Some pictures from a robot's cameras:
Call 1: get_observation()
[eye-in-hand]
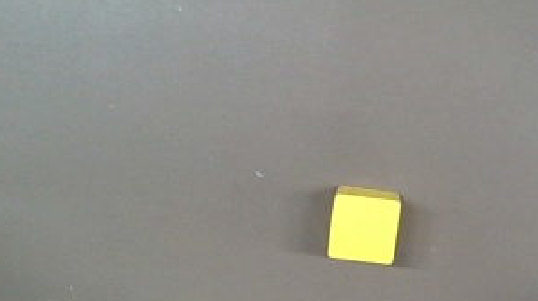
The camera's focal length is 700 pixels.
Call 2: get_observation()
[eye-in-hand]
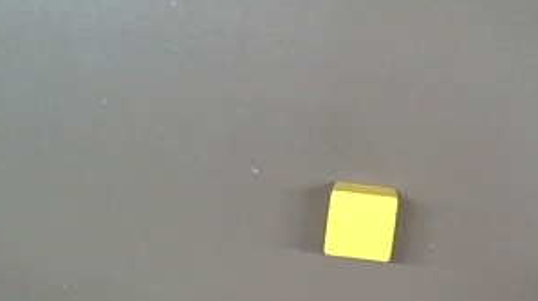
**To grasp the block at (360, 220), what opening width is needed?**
56 mm

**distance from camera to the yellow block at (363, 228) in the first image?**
522 mm

